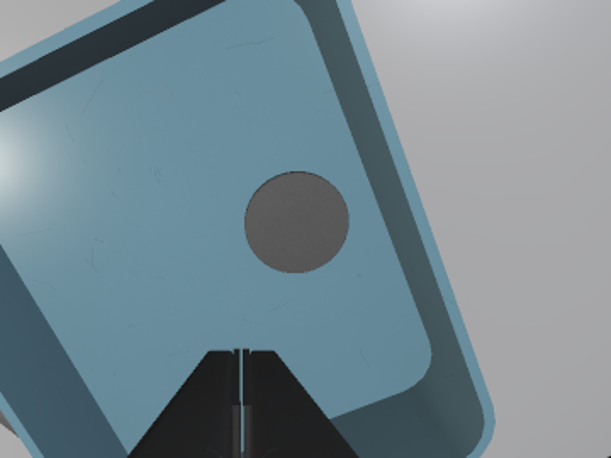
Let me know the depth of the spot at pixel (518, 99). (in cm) About 11.4 cm.
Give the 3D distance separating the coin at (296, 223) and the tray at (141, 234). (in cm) About 3.5 cm.
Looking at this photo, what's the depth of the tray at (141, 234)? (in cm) About 10.7 cm.
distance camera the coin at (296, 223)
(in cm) About 10.9 cm.
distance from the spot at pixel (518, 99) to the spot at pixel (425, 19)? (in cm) About 2.7 cm.
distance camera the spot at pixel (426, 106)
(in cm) About 11.2 cm.
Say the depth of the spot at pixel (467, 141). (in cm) About 11.5 cm.
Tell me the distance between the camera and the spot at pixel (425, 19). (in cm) About 10.7 cm.
